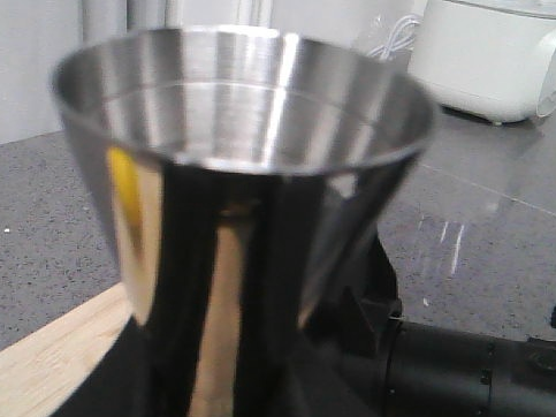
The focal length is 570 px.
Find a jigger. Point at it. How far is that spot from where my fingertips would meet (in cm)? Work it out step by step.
Where the fingertips would meet: pixel (210, 340), depth ≈ 11.6 cm
Jigger: pixel (241, 151), depth ≈ 10.8 cm
Forward = object depth - fingertip depth = 10.8 - 11.6 = -0.8 cm
Right of the fingertips ≈ 0.6 cm
Down from the fingertips ≈ -3.8 cm
Total distance = √(forward² + right² + down²) = √((-0.8)² + 0.6² + (-3.8)²) = 3.9 cm
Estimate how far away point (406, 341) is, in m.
0.25
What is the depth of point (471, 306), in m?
0.46
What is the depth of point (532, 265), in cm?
52.1
